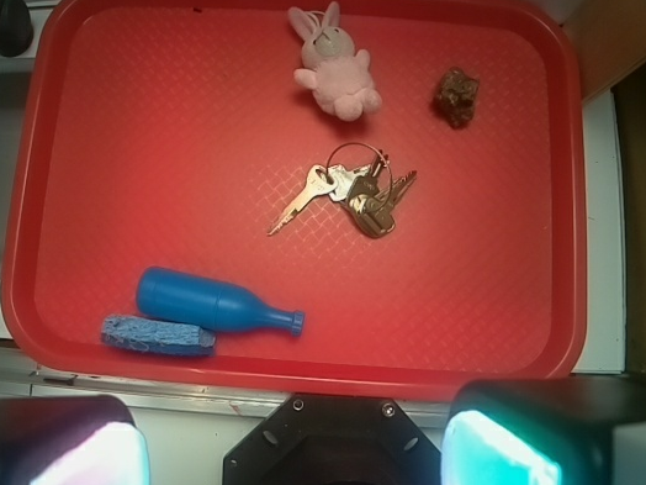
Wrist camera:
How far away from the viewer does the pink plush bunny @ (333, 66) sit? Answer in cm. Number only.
30.0
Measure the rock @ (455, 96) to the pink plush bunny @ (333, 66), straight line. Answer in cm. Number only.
9.4
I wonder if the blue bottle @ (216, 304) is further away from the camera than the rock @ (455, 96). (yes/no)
No.
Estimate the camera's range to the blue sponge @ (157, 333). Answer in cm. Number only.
26.1
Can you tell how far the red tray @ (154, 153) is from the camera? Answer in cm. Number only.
30.6
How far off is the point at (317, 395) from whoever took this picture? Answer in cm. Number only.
27.4
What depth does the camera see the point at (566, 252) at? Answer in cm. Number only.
30.8
